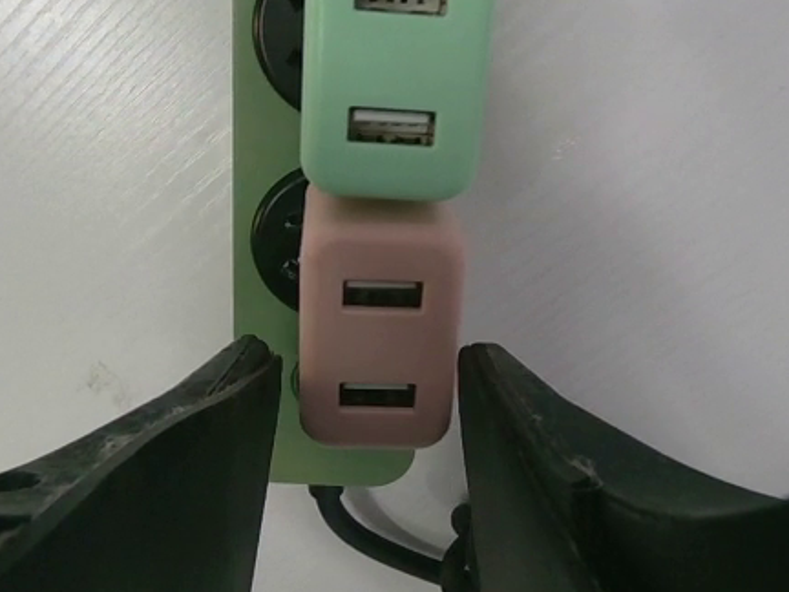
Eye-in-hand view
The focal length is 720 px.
The sideways direction that takes the gripper toward the round socket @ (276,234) is left.
To get to the spot where the round socket @ (276,234) is, the dusty pink USB plug @ (380,267) should go, by the camera's axes, 0.9 in to the left, 0.3 in up and 1.8 in forward.
